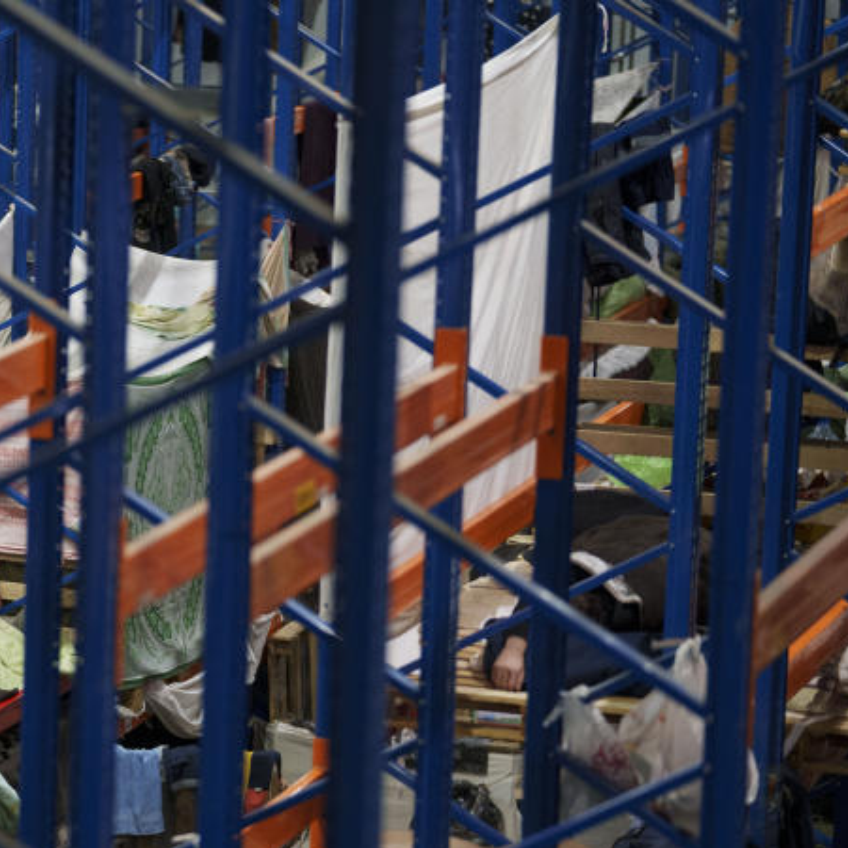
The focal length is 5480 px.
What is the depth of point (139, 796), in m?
22.850
